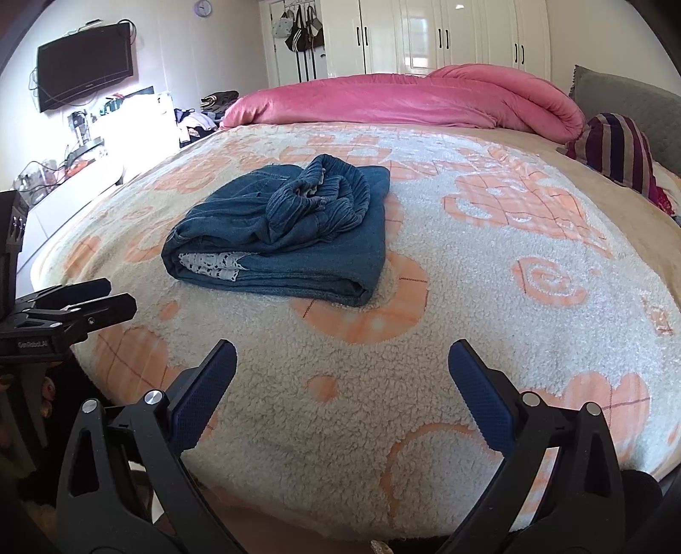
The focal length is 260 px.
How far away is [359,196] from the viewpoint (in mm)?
238

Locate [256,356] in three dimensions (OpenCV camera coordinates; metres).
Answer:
(-0.052, 0.053, 0.150)

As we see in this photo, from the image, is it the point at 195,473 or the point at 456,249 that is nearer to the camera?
the point at 195,473

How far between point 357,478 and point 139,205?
544 millimetres

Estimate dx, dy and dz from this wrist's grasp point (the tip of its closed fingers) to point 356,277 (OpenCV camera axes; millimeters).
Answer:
(10, -33, 38)

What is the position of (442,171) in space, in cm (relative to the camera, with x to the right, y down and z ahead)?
(15.9, -15.6, 36.5)

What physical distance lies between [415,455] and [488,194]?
0.321 meters

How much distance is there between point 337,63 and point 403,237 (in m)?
2.806

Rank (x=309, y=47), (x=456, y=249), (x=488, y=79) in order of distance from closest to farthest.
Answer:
(x=456, y=249), (x=488, y=79), (x=309, y=47)

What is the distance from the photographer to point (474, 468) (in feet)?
0.293

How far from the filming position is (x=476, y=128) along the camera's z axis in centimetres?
76.2

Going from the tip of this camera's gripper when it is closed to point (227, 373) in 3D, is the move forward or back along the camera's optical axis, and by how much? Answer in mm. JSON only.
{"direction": "back", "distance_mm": 34}

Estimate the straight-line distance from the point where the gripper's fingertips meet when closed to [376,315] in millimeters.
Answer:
44

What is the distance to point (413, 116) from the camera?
0.736m

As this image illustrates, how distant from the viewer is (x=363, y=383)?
13.3 centimetres

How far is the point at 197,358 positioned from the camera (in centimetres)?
15.2

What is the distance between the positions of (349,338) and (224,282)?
0.358 feet

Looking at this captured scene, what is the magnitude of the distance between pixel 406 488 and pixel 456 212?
0.260m

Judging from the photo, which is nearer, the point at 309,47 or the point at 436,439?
the point at 436,439

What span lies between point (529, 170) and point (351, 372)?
1.492ft

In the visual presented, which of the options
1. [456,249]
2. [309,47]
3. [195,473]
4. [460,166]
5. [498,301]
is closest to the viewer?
[195,473]

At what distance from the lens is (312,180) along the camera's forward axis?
0.217m

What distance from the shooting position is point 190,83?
1.621m

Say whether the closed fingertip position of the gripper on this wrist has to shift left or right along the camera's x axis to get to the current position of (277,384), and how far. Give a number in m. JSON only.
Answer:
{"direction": "left", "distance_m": 0.037}

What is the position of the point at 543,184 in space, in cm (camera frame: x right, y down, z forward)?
(32.9, -14.2, 31.1)

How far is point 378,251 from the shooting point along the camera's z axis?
7.96 inches
